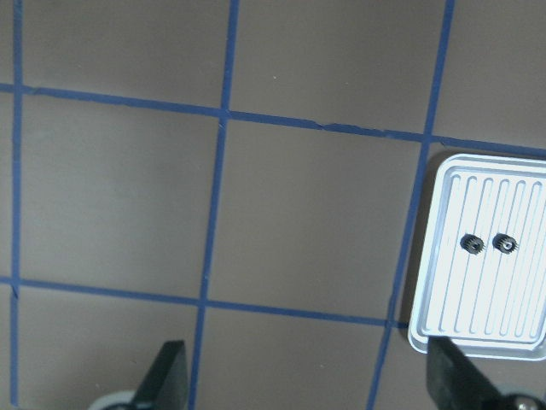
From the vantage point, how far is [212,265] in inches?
19.50

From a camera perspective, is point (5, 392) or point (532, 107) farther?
point (5, 392)

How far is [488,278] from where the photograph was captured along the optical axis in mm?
495

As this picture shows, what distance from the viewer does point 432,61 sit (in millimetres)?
446

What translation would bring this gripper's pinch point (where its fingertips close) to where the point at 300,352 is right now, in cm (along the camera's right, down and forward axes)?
(2.2, 13.5, 35.9)

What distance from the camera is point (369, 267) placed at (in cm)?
49.5

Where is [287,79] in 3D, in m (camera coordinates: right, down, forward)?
(0.015, -0.142, 0.449)

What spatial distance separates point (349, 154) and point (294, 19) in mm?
162

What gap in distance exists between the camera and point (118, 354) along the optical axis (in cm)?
52.0

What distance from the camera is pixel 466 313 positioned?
0.503 metres

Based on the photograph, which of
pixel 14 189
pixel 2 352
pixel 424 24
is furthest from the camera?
pixel 2 352

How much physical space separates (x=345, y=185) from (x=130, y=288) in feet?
0.975

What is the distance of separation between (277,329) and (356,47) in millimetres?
354

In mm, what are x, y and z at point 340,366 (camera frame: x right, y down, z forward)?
(87, 212, 523)

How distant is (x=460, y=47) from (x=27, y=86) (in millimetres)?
492

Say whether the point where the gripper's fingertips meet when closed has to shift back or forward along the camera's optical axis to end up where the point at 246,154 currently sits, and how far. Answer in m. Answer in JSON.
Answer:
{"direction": "forward", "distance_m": 0.307}

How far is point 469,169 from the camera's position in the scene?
1.537 ft

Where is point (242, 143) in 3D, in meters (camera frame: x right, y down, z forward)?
(-0.038, -0.071, 0.464)

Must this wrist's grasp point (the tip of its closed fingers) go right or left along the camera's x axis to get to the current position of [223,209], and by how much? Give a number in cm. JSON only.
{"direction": "left", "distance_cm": 7.4}

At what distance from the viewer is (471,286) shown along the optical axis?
0.497 meters

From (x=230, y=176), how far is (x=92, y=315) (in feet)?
0.839

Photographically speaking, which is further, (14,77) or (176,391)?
(14,77)

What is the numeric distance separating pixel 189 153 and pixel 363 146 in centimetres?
20.3

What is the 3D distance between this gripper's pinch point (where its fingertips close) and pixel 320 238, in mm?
331

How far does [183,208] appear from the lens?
0.480 metres

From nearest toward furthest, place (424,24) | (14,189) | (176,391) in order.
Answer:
(176,391)
(424,24)
(14,189)

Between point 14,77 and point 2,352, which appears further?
point 2,352
